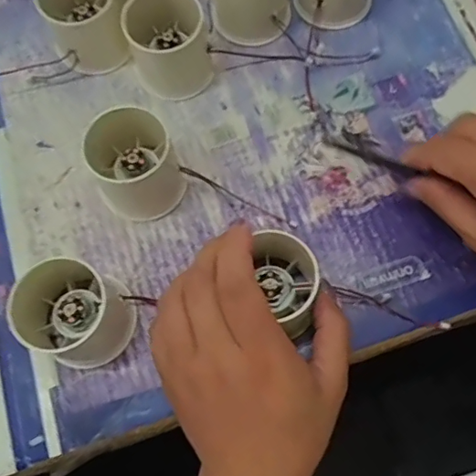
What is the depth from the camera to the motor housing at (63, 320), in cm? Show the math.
Edges: (5, 313), (137, 313)
Real size across the view ~ 7.4 cm
Apparent size = 137 - 5 = 132 px
Focal length ~ 510 px
Distance from the camera = focal length * real size / apparent size = 510 * 7.4 / 132 = 28.6 cm
